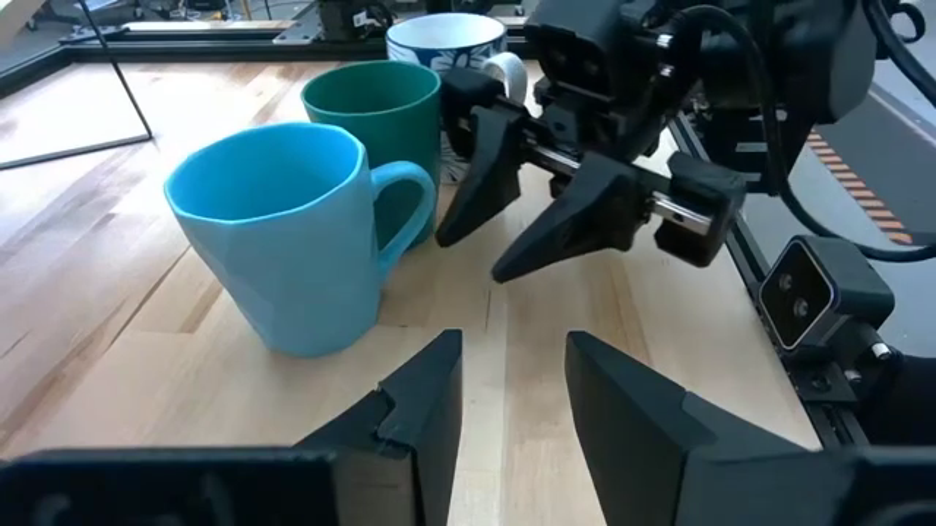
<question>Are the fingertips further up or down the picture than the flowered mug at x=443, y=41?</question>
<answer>down</answer>
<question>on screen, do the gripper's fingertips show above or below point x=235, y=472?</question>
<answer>above</answer>
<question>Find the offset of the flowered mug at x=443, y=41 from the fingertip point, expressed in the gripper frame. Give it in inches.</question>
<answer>left 1.1 in, up 3.5 in and forward 9.3 in</answer>
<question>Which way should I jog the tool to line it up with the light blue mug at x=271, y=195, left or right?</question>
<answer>left</answer>
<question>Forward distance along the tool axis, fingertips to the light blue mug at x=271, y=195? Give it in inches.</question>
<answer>6.2 in</answer>
